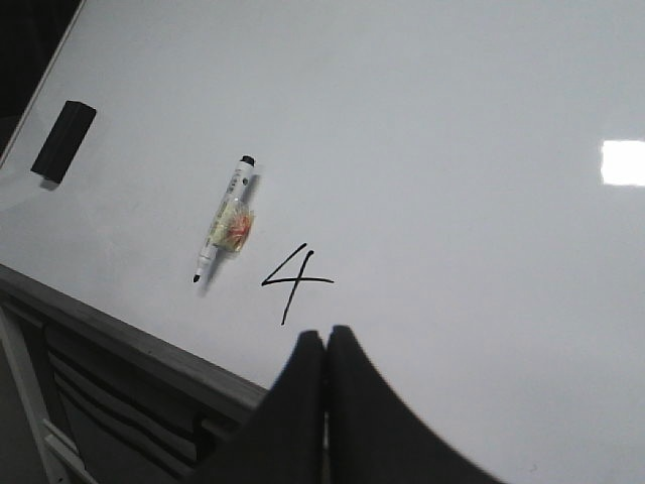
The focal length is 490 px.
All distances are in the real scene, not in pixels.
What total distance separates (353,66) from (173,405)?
43.4 centimetres

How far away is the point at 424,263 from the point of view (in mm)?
361

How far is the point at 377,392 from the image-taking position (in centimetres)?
8.4

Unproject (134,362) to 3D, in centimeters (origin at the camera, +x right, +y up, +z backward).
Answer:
(-20.3, -13.8, -52.4)

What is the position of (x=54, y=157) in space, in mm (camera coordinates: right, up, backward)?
(-394, 107, -722)

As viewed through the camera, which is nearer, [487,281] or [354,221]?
[487,281]

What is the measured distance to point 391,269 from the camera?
1.230 feet

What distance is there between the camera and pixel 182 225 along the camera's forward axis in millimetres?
537

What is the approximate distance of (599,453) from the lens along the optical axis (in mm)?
266

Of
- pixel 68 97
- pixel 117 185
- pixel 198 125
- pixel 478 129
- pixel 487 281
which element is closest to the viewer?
pixel 487 281

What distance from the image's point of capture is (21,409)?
3.366 ft

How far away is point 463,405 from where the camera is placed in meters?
0.31

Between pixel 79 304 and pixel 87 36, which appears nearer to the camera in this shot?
pixel 79 304

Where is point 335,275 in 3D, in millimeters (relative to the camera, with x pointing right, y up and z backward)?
(7, -36, -402)

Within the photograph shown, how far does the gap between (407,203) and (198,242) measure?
236 millimetres

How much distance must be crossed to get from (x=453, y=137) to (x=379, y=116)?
0.08 metres

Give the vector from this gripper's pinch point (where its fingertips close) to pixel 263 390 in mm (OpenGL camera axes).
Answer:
(-52, -97, -284)

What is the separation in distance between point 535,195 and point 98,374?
0.64 m

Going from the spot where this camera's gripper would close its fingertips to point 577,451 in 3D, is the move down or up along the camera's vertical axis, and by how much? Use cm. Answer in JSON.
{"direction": "down", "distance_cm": 8.8}

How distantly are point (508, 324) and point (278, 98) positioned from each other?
331mm

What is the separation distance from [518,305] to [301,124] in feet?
0.89

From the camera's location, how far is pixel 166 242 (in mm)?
542

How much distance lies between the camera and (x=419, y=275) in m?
0.36

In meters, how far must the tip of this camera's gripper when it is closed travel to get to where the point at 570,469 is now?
0.23

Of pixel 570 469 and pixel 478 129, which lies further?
pixel 478 129

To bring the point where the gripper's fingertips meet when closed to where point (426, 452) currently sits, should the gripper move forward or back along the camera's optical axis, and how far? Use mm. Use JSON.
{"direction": "back", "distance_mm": 50}

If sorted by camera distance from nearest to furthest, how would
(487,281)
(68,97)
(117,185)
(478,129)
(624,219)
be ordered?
(624,219) → (487,281) → (478,129) → (117,185) → (68,97)
